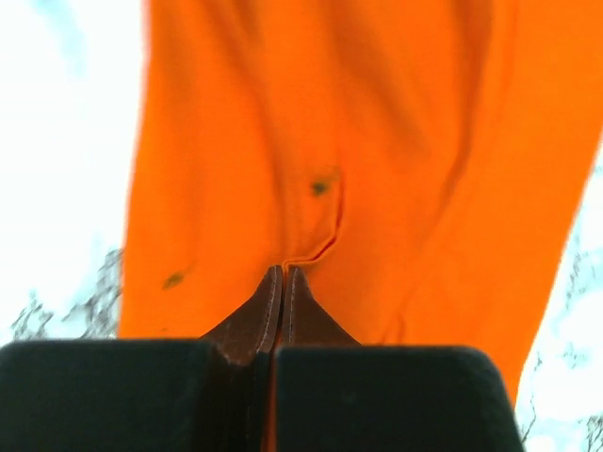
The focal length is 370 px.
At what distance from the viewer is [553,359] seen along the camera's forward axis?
19.1cm

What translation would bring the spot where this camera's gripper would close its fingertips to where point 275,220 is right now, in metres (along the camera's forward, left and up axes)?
(0.023, 0.007, 0.023)

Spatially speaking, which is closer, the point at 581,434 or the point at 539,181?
the point at 539,181

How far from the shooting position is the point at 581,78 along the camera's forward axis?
167 millimetres

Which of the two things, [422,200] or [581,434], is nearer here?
[422,200]

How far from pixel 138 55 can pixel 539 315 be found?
0.228 m

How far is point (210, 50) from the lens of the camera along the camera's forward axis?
16.2 cm

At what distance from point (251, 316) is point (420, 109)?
0.411 feet

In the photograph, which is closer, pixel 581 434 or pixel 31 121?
pixel 31 121

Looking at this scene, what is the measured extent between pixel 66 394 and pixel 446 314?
0.562ft

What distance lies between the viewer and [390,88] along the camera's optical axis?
0.166m

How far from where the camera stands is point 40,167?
175 millimetres

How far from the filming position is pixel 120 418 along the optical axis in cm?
2.9

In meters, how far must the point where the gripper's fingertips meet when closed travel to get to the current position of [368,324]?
0.052

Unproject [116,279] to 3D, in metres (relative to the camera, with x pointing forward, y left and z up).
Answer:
(0.182, 0.093, -0.024)

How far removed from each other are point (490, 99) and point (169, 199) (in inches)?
6.05

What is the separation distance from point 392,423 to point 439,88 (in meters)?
0.171

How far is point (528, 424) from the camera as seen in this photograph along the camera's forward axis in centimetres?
19.6

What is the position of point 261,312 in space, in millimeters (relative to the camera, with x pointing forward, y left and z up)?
(97, 11, -22)

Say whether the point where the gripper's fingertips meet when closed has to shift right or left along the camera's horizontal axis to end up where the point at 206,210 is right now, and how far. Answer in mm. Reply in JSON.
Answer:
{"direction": "left", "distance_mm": 39}

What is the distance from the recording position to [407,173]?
170 mm

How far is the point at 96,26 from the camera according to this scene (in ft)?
0.548

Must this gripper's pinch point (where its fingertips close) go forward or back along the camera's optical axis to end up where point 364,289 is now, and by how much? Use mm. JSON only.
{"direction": "forward", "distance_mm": 21}

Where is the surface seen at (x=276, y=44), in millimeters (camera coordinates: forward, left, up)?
(160, 12, 81)

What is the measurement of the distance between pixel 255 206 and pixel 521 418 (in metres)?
0.180
